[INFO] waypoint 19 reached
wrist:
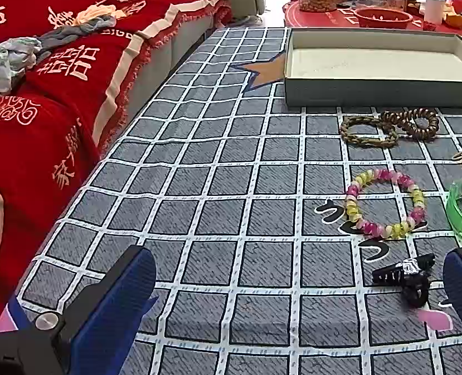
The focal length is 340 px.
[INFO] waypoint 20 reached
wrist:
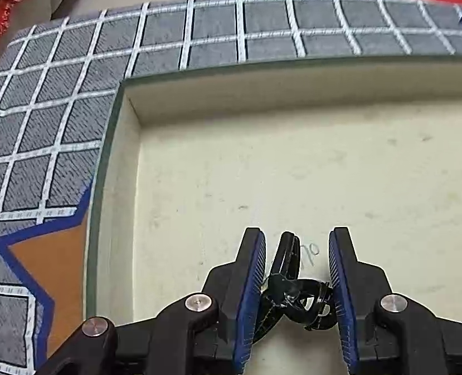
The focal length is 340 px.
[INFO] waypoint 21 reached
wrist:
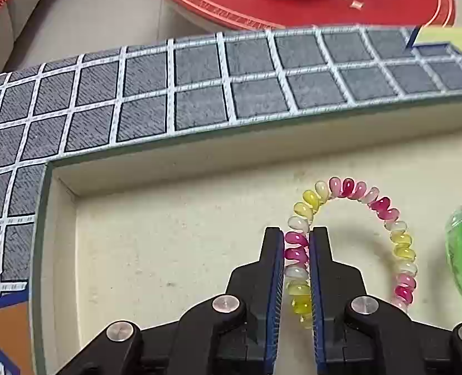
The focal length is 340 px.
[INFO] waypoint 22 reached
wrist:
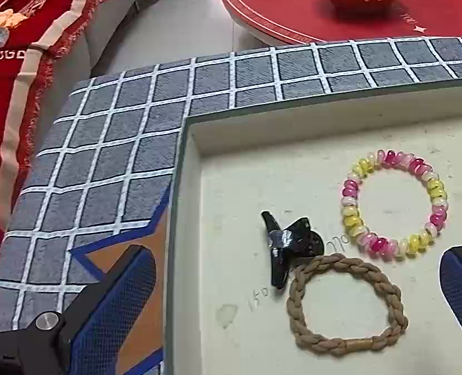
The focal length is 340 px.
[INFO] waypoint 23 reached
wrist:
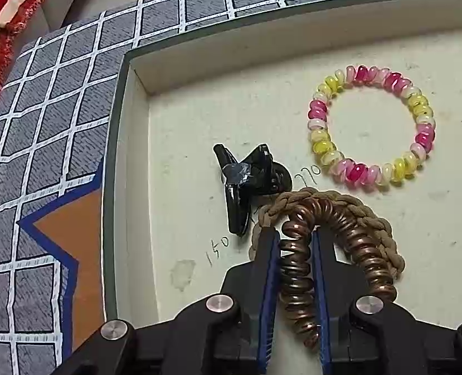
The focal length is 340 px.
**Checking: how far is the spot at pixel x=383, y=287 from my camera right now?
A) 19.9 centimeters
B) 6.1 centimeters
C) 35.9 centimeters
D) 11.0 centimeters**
D

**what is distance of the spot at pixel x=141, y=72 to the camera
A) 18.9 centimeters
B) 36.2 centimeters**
A

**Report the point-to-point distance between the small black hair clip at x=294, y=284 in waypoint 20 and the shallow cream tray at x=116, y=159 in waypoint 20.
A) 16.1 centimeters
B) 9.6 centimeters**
B

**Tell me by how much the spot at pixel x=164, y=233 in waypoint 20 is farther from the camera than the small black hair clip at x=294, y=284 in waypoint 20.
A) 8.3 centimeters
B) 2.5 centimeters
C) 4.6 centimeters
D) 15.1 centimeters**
C

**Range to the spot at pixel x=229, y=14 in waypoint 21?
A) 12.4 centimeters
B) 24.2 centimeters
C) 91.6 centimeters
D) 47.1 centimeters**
D

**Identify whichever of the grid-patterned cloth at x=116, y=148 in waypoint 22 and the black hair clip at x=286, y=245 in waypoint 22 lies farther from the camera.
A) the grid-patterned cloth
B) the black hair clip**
A

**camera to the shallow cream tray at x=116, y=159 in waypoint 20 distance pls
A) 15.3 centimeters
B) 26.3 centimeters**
A

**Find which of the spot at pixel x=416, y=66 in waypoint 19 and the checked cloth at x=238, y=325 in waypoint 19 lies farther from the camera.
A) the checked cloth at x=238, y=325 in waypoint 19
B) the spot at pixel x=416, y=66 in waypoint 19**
B

